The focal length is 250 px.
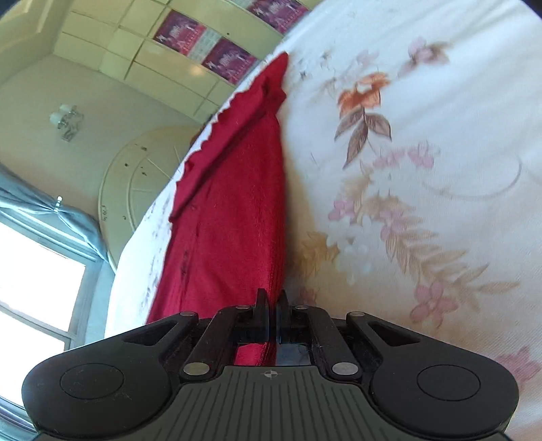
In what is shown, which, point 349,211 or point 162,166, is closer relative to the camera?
point 349,211

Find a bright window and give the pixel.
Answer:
[30, 271]

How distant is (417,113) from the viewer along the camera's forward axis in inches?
5.08

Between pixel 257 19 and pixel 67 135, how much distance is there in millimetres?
1965

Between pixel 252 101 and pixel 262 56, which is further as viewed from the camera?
pixel 262 56

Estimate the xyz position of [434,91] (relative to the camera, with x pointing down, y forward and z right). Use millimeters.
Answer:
(-93, 120, 106)

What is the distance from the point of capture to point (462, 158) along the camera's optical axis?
98 mm

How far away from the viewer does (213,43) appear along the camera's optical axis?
193.3cm

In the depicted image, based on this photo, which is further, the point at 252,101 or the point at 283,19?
the point at 283,19

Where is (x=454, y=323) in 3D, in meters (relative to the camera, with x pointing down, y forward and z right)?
(0.037, 0.080, 0.076)

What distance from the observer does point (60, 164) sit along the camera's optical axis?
4.174ft

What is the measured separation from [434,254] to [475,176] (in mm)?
45

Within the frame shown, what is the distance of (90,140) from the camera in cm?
152.9

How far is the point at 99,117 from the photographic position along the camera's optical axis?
1.684 m

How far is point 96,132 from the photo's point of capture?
160.0cm

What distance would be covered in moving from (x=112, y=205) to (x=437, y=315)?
1.740 m

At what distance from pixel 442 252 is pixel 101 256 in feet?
5.166

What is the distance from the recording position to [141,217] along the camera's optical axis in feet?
4.997
